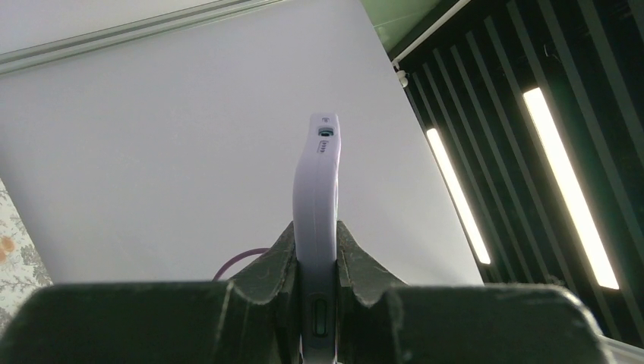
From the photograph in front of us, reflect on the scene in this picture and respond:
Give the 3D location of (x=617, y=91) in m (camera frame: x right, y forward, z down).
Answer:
(1.325, 1.456, -0.424)

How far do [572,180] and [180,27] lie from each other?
2.029m

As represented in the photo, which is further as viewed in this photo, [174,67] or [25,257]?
[174,67]

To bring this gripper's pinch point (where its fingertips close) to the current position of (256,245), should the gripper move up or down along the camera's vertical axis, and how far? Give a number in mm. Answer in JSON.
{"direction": "down", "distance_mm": 126}

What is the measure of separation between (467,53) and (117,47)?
2.089 meters

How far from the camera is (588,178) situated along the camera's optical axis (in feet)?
5.649

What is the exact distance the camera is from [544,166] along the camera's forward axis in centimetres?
197.6

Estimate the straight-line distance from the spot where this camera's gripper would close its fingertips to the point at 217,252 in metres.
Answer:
0.678

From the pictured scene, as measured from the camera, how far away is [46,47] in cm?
68.0

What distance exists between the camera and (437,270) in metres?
0.908

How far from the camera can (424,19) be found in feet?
6.579

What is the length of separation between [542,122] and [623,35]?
50.5 cm

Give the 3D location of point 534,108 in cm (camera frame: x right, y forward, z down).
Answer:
(118.1, 181.3, -43.4)

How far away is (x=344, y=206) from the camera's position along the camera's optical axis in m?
0.849

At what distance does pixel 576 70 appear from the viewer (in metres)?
1.561

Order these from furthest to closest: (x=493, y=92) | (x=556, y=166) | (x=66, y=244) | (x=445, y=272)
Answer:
(x=493, y=92), (x=556, y=166), (x=445, y=272), (x=66, y=244)

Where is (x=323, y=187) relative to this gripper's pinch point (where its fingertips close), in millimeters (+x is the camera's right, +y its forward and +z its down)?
(2, -58, -18)

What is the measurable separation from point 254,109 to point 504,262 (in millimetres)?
2585

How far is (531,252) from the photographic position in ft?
7.880

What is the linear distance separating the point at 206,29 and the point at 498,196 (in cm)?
225.7

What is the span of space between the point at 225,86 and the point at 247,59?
9.3 cm

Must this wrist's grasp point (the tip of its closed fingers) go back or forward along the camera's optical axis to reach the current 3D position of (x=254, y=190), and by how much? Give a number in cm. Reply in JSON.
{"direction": "forward", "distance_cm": 64.9}

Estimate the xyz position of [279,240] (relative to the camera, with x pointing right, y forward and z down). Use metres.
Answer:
(-0.015, 0.112, 0.019)

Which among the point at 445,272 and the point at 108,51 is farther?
the point at 445,272

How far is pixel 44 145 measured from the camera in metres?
0.685

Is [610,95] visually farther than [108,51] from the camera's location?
Yes

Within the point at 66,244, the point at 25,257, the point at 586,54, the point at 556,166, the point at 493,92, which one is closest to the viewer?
the point at 25,257
